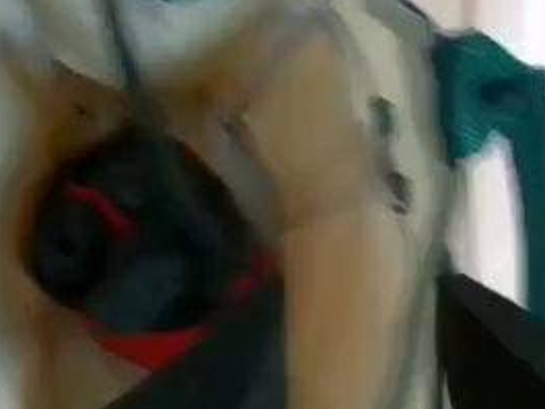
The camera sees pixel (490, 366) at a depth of 8.2 cm.
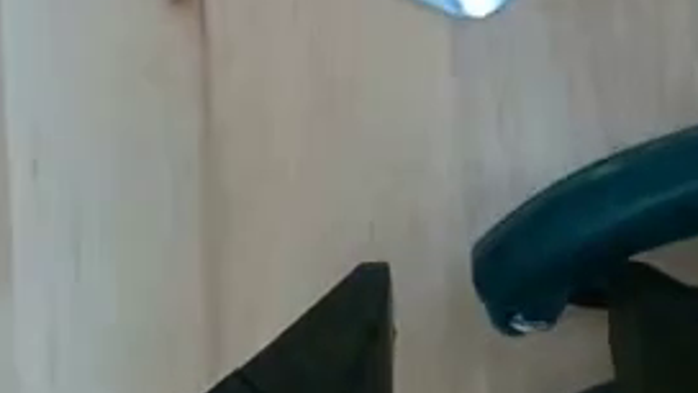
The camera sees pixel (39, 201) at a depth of 17.5 cm.
